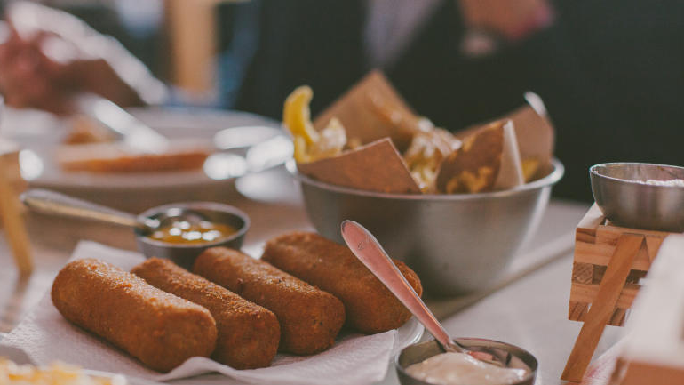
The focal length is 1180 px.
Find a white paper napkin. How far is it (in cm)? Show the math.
Position in the image: (281, 374)
Opposite edges: (19, 324), (385, 372)
Span in pixels = sqrt((385 - 19)^2 + (372 - 324)^2) = 369 px
True span: about 18.6 cm
Distance = focal length * true span / span in pixels = 1180 * 18.6 / 369 = 59.5 cm
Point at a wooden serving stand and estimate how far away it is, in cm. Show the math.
Position in the image: (604, 280)
Opposite edges: (572, 380), (620, 227)
Span in pixels = sqrt((620 - 572)^2 + (380 - 227)^2) = 160 px
True span: about 7.9 cm
Distance = focal length * true span / span in pixels = 1180 * 7.9 / 160 = 58.3 cm
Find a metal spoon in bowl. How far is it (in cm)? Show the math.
Position in the image: (404, 289)
Opposite edges: (340, 225), (504, 365)
Span in pixels = sqrt((504 - 340)^2 + (365 - 225)^2) = 216 px
True span: about 11.2 cm
Distance = focal length * true span / span in pixels = 1180 * 11.2 / 216 = 61.2 cm
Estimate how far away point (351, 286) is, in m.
0.635
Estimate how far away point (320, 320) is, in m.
0.611
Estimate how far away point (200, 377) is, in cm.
58.1
